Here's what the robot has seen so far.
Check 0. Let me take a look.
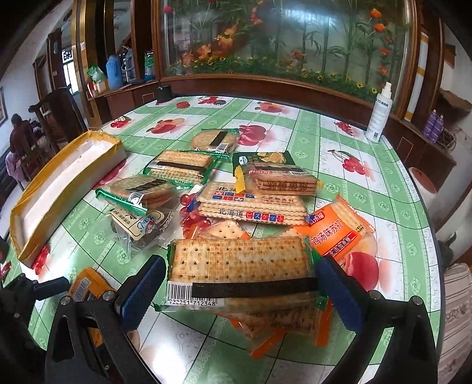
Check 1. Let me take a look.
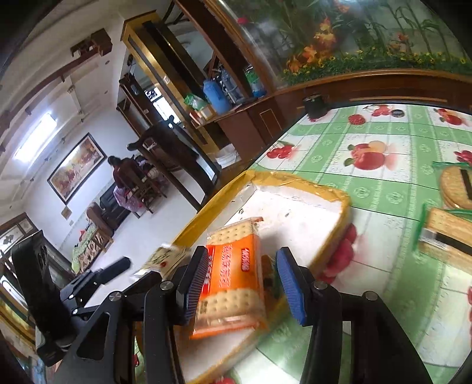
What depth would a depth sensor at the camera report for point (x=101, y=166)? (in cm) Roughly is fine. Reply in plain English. It's about 346 centimeters away.
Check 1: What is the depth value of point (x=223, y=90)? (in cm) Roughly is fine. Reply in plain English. About 139 centimeters.
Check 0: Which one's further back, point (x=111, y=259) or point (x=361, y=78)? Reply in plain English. Point (x=361, y=78).
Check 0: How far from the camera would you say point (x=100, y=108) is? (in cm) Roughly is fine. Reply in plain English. Approximately 136 centimeters.
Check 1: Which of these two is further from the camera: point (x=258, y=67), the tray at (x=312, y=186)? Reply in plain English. I think point (x=258, y=67).
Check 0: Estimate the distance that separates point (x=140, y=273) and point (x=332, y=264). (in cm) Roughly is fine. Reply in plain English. About 10 centimeters, straight-line.
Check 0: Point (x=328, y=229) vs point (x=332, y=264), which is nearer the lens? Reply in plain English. That's point (x=332, y=264).
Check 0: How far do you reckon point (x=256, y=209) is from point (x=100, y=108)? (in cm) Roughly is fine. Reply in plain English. They're about 224 centimeters apart.
